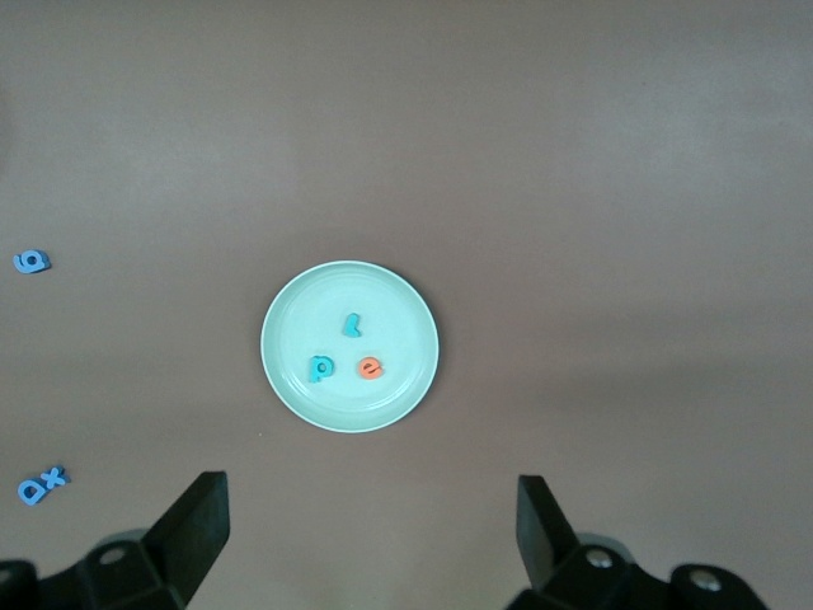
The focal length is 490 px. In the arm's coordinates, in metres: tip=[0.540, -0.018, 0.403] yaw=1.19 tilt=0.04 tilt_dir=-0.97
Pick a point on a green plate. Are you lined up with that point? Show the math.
Green plate: at (349, 346)
Going straight down, the gripper lands at: (405, 306)
Gap right in the picture ≈ -0.064 m
Gap up in the picture ≈ -0.046 m
Picture right, in the arm's axes = (cos(yaw), sin(yaw)) = (cos(1.19), sin(1.19)) = (0.372, 0.928)
Picture up, in the arm's axes = (-sin(yaw), cos(yaw)) = (-0.928, 0.372)
Move = gap right × picture right + gap up × picture up = -0.064 × (0.372, 0.928) + (-0.046) × (-0.928, 0.372) = (0.019, -0.077) m
Goal = tip + move = (0.540, -0.018) + (0.019, -0.077) = (0.559, -0.095) m
Distance to move = √(0.019² + (-0.077)²) = 0.079 m
Lined up (within 0.02 m)? 0.079 ≥ 0.02, so no
